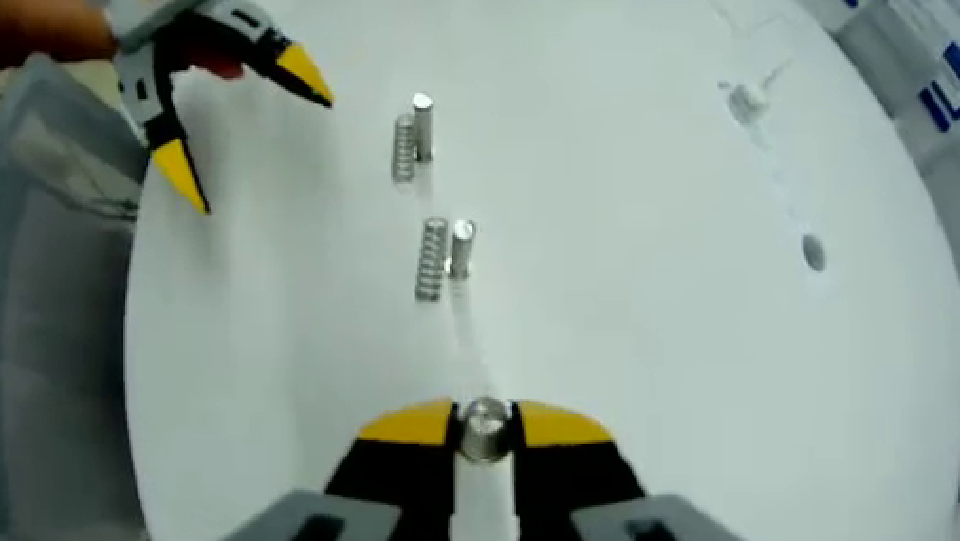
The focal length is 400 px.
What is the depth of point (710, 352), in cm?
23.9
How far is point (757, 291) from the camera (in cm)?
26.6
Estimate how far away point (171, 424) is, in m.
0.171
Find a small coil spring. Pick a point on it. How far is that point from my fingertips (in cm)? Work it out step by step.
Where the fingertips would meet: pixel (498, 397), depth: about 12.5 cm
Small coil spring: pixel (431, 266), depth: about 24.5 cm
Forward = object depth - fingertip depth = 24.5 - 12.5 = 12.0 cm
Right of the fingertips: about -3.8 cm
Down from the fingertips: about -3.0 cm
Straight-line distance = sqrt(forward^2 + right^2 + down^2) = sqrt(12.0^2 + (-3.8)^2 + (-3.0)^2) = 12.9 cm
